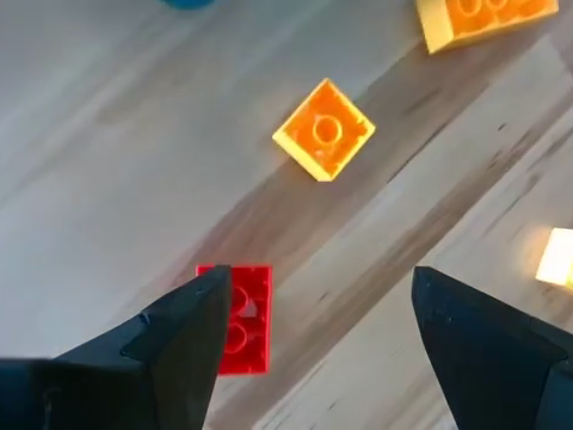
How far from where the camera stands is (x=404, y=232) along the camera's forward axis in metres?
0.206

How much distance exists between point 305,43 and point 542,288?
7.77 inches

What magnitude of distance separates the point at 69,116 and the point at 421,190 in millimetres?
174

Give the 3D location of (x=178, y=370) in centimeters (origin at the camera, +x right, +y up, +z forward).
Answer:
(-2.0, -2.8, 7.0)

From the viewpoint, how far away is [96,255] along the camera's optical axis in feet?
0.570

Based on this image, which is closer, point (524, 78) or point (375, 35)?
point (375, 35)

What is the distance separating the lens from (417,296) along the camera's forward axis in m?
0.102

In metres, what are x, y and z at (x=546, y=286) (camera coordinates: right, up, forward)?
(0.157, -0.043, 0.228)

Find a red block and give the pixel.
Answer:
(234, 317)

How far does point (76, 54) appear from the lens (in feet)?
0.553

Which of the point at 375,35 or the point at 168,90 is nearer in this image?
the point at 168,90

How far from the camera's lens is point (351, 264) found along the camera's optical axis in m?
0.201

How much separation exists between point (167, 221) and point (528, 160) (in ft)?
0.666

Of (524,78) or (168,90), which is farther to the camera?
(524,78)

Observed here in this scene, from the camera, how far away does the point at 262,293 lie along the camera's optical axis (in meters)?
0.169

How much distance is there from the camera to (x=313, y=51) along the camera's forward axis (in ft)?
0.627

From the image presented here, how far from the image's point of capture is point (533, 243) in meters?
0.224

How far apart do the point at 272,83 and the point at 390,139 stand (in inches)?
2.66
